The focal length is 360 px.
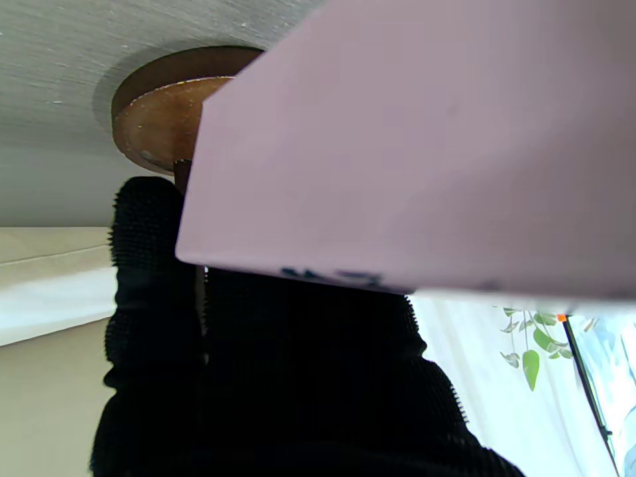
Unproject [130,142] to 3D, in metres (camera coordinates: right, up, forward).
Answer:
(-0.106, 0.055, 0.200)

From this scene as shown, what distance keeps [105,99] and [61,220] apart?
0.733 feet

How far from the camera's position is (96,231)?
38.5 cm

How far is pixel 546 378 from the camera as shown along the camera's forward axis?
89.3cm

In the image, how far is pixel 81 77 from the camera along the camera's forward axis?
16.1 centimetres

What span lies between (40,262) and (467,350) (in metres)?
0.73

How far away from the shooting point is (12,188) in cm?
25.7

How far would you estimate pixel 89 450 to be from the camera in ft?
1.08

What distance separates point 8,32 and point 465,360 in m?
0.80

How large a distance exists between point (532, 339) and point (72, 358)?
0.96m

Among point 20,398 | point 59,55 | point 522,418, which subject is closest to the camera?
point 59,55

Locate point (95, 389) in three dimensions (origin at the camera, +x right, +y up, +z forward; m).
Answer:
(-0.221, -0.149, 0.350)

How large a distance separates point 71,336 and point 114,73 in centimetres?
30.1

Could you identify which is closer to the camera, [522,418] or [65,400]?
[65,400]

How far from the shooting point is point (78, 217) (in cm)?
34.3

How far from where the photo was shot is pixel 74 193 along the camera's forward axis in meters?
0.28

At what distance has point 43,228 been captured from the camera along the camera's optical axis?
1.166 feet

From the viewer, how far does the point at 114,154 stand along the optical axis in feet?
0.78

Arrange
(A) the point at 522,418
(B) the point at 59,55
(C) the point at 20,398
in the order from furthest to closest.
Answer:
(A) the point at 522,418, (C) the point at 20,398, (B) the point at 59,55

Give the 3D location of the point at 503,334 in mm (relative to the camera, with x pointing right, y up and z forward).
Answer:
(422, -220, 843)

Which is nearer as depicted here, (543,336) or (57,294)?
(57,294)

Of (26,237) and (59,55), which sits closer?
(59,55)

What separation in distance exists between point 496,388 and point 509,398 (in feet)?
0.15
